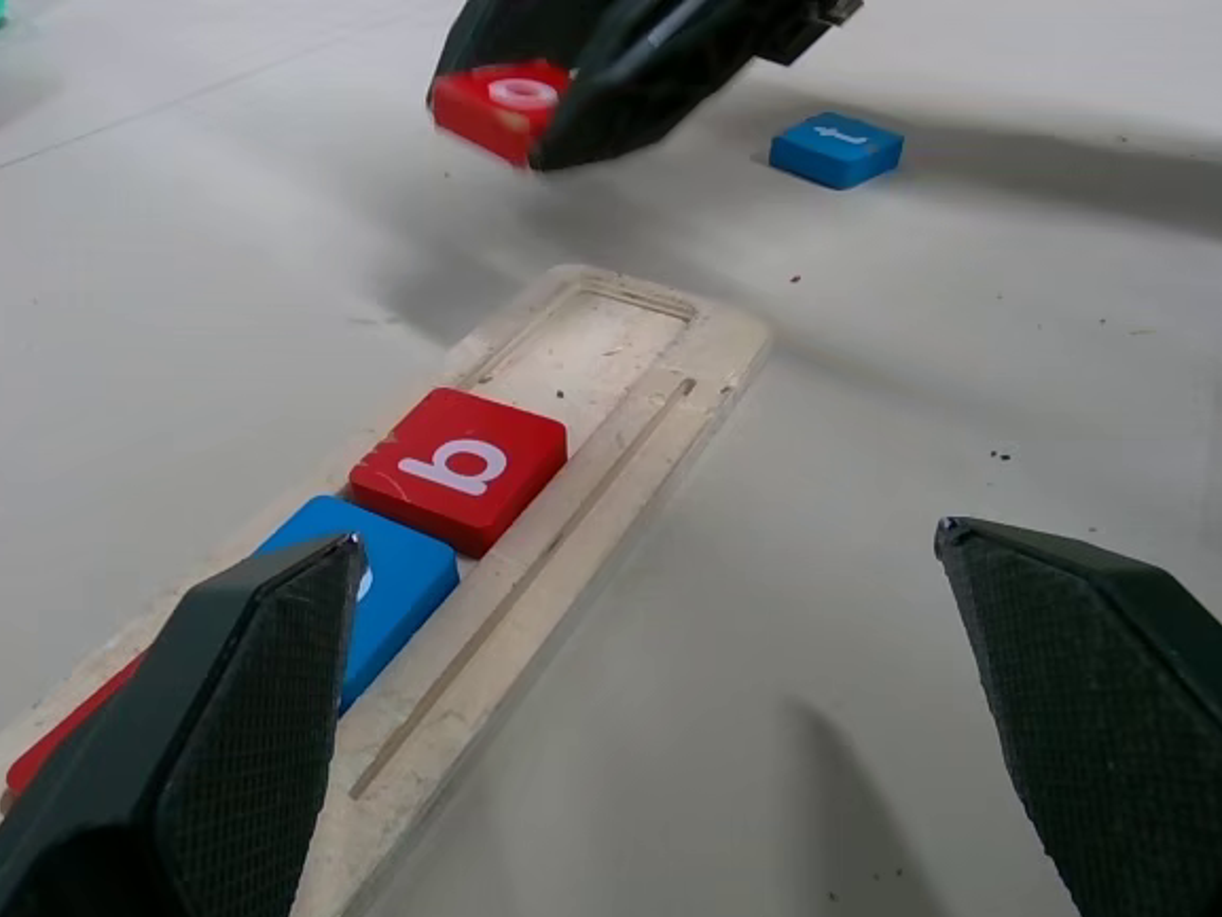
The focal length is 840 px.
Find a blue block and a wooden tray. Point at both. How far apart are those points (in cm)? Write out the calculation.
Blue block: at (831, 149), depth ≈ 25.5 cm
Wooden tray: at (649, 365), depth ≈ 19.3 cm
Gap across the image ≈ 9.9 cm
Depth gap = 25.5 − 19.3 = 6.2 cm
Total distance = √(gap across the image² + depth gap²) = √(9.9² + 6.2²) = 11.7 cm
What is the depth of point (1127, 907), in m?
0.069
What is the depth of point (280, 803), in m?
0.075
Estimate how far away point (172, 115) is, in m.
0.316
